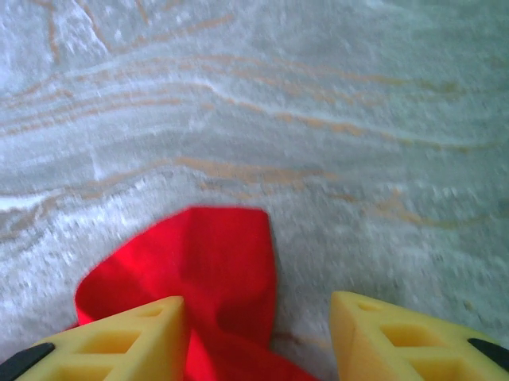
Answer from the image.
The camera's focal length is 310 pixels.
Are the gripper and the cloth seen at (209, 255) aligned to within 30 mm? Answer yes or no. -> yes
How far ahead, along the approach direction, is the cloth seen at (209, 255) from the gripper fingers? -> 16 mm
